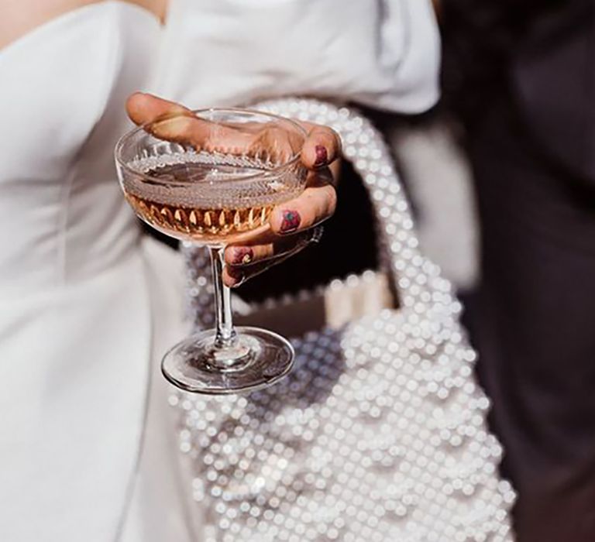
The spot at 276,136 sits 0.866 m from the camera.
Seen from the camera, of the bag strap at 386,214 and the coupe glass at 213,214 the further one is the bag strap.
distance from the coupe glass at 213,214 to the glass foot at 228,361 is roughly 0.105 m
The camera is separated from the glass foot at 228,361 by 0.883 m.
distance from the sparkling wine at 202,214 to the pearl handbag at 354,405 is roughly 0.179 m
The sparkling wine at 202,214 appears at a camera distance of 0.807 m.
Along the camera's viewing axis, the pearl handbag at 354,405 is 0.936 m out.
